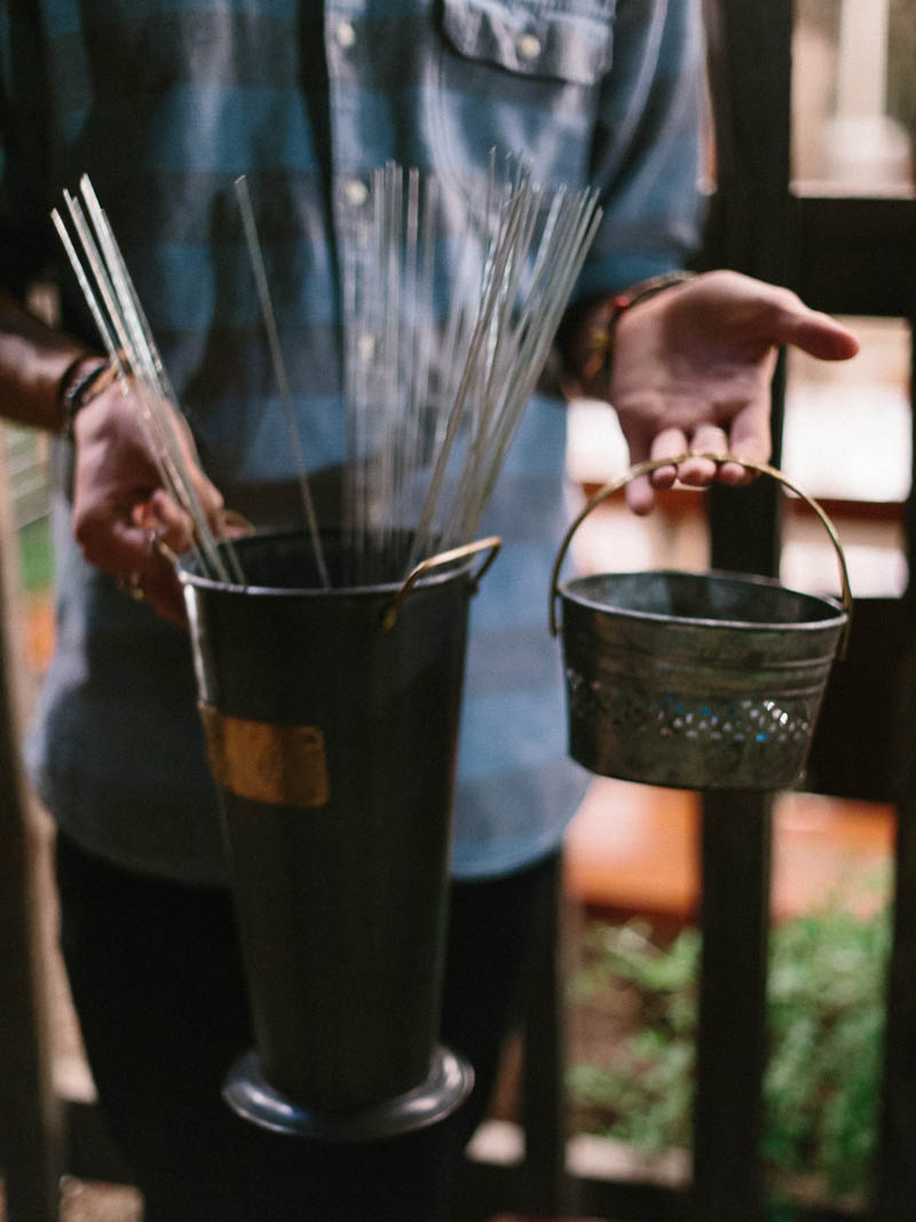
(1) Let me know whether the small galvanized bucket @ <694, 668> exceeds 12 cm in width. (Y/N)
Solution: Y
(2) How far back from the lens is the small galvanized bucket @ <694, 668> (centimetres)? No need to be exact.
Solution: About 99 cm.
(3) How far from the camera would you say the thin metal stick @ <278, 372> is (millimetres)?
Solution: Around 1221 mm.
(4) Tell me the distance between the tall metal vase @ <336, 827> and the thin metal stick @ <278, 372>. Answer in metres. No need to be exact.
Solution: Looks like 0.34 m.
